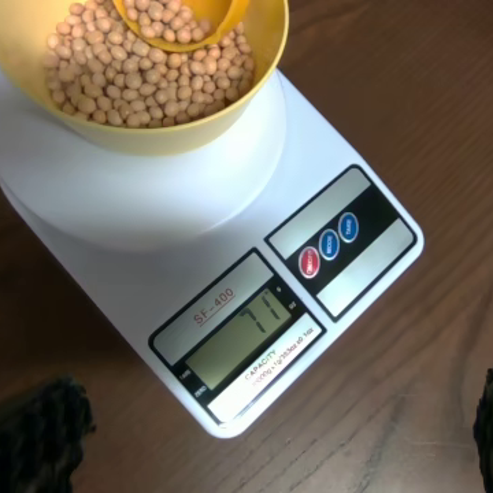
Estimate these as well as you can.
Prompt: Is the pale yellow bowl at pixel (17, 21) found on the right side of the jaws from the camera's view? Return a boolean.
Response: false

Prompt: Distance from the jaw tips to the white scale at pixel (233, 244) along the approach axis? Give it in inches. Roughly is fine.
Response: I'd say 5 in.

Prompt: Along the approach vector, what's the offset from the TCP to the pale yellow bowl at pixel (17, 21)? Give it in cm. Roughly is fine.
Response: The pale yellow bowl at pixel (17, 21): 14 cm.

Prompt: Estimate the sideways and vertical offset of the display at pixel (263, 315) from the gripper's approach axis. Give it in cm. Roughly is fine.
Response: It's 1 cm to the left and 5 cm down in the gripper's frame.

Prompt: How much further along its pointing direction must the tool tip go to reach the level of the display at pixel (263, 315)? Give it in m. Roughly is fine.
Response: Still 0.11 m.

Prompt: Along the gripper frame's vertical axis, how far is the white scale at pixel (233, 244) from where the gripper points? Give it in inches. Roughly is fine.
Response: It's 1 in down in the gripper's frame.

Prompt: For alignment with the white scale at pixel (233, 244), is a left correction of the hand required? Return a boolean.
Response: true

